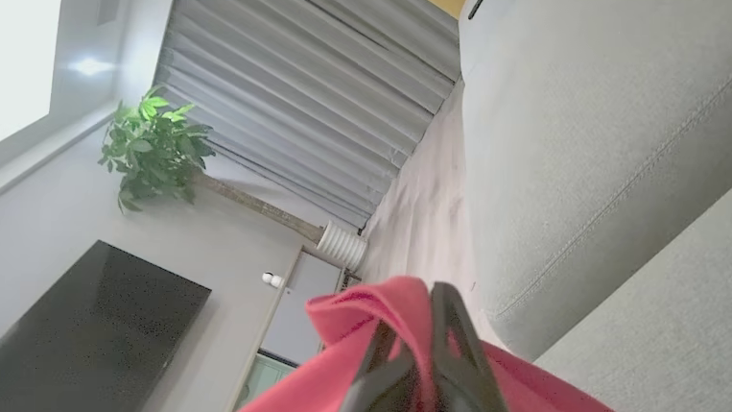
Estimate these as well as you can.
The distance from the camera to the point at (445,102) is 3.72 m.
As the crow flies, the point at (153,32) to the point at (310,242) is 1.96 m.
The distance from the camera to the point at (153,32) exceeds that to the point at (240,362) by 1.01 m.
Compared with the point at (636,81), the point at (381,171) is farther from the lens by 3.64 m.
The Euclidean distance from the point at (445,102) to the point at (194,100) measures 2.06 m.
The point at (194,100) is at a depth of 4.18 m.
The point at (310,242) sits 3.72 m from the camera.
